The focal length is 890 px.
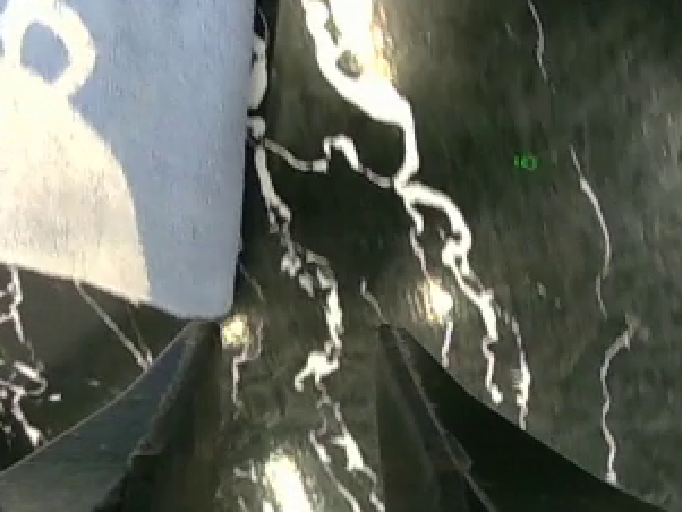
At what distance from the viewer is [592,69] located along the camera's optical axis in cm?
24.1

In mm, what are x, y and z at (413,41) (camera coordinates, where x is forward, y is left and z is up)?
(255, -21, 62)

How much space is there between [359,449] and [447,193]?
11.4 centimetres

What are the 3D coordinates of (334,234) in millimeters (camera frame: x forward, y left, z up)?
(296, 3, 7)

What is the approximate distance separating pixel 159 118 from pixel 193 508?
185 mm

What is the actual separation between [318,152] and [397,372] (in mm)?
166

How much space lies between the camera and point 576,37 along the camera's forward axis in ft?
0.783

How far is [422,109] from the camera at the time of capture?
0.264 meters

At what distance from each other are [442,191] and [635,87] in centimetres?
6.4

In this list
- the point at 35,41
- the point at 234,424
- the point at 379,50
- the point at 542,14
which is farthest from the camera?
the point at 234,424

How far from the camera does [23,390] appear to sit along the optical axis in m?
0.394

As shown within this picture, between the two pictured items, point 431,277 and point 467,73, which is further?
point 431,277

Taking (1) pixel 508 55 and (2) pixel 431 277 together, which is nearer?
(1) pixel 508 55

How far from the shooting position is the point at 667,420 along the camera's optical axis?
0.283 meters

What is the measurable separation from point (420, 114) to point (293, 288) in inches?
3.23

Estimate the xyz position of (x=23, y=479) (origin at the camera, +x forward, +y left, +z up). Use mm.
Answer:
(85, 31, -22)

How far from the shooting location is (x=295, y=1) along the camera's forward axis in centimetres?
26.2

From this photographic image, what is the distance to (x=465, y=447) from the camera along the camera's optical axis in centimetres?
9.4

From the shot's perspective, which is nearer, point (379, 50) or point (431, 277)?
point (379, 50)

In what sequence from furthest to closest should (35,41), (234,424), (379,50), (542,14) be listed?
(234,424) → (35,41) → (379,50) → (542,14)

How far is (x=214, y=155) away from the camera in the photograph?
0.281 metres

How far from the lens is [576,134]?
0.251m
